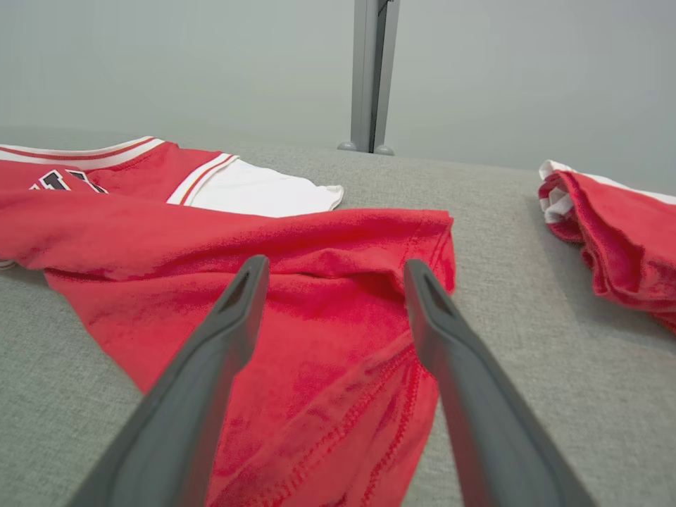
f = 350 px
what depth is the point at (10, 232) at
Answer in centimetres. Round it.
Answer: 18 cm
What's the range from the camera to the point at (170, 84) (centimetres)? Round it.
Answer: 66 cm
Which one is more in the foreground, the point at (173, 20) or the point at (98, 327)?
Answer: the point at (98, 327)
From where this photo was taken, how far away is the point at (510, 96) (centimetres)? Round it.
Answer: 54 cm
